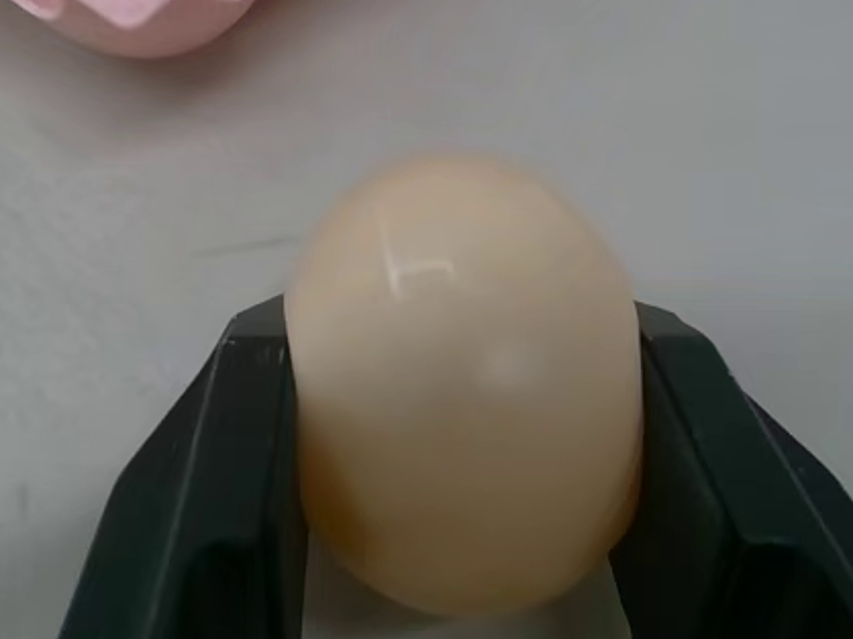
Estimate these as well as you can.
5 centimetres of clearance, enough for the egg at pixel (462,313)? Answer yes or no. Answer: yes
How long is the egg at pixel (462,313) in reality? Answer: 4.5 centimetres
